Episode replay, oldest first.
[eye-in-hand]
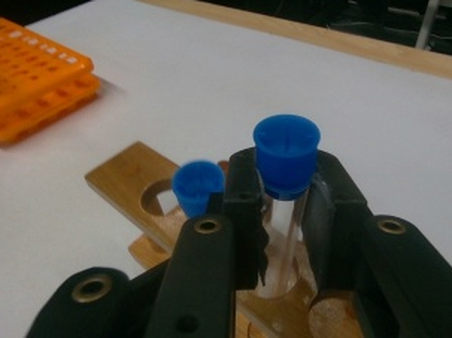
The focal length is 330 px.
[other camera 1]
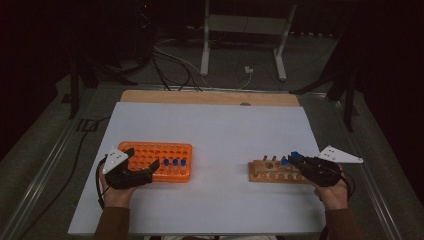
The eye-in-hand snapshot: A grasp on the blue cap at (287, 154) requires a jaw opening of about 1.4 cm.
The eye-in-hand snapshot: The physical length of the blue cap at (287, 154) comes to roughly 2.1 cm.
